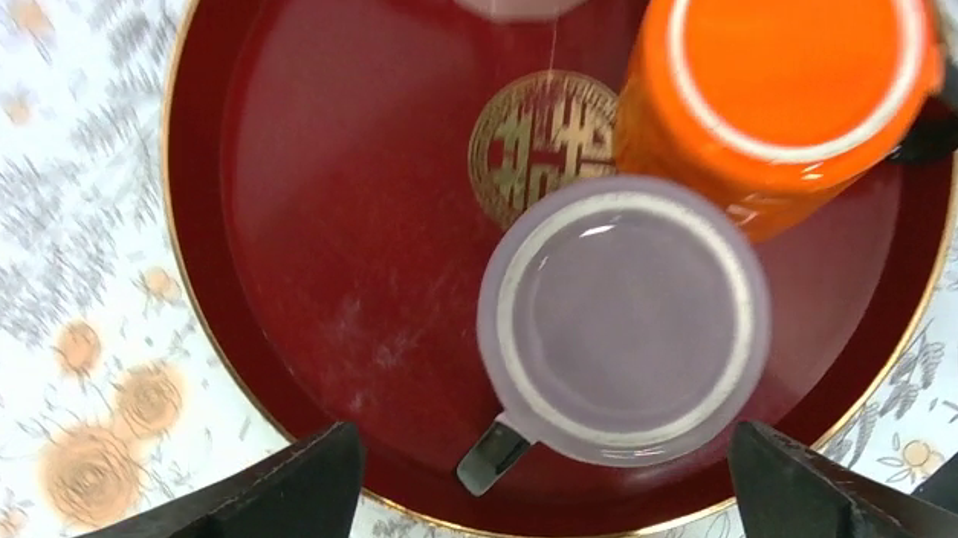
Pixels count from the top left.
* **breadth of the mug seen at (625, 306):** 8.2 cm.
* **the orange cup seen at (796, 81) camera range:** 18.4 cm.
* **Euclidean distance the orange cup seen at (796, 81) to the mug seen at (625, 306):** 7.9 cm.
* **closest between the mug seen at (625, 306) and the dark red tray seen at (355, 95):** The mug.
